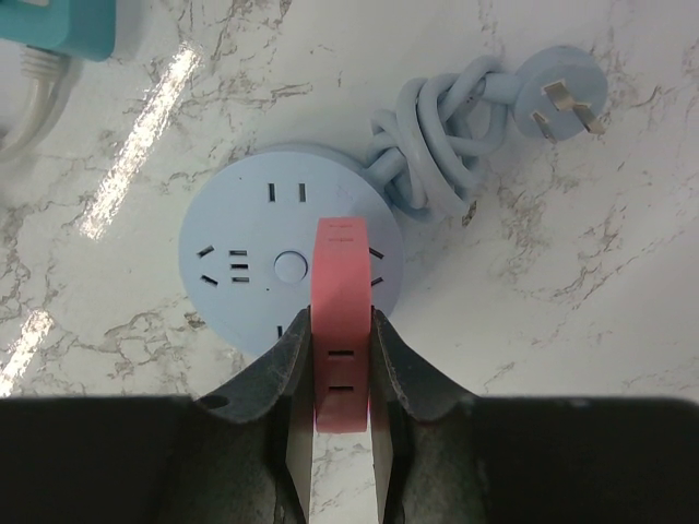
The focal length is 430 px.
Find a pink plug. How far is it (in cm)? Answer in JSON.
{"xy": [340, 262], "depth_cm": 12.3}
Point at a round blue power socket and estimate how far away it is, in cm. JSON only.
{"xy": [235, 235], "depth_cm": 18.3}
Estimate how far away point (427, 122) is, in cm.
16.4
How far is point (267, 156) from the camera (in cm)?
17.2
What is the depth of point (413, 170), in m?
0.169
